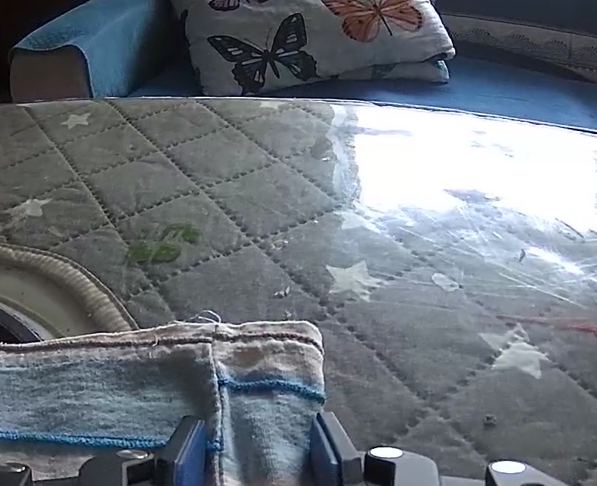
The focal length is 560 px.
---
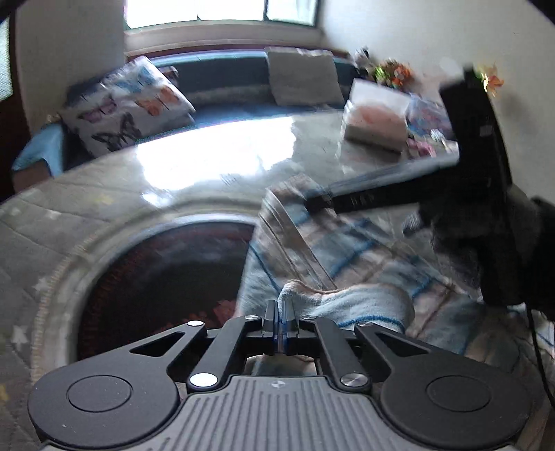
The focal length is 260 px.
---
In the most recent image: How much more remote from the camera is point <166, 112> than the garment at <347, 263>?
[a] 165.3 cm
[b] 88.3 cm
b
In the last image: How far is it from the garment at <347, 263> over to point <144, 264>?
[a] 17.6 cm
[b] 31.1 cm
a
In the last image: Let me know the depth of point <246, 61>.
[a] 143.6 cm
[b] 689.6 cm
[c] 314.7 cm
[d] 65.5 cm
a
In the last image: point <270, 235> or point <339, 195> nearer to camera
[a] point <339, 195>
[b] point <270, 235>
a
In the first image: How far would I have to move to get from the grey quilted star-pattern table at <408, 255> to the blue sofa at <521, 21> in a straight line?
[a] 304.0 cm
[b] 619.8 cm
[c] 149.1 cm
c
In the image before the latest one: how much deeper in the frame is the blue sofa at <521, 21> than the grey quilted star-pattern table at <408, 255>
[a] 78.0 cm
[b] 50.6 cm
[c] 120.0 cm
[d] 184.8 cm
c
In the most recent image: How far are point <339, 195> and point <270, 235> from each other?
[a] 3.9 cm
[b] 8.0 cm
b
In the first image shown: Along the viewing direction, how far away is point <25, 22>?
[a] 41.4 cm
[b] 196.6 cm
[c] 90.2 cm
b
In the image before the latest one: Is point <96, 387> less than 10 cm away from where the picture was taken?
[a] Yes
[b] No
b
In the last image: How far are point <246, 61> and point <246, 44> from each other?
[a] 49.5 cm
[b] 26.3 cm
a
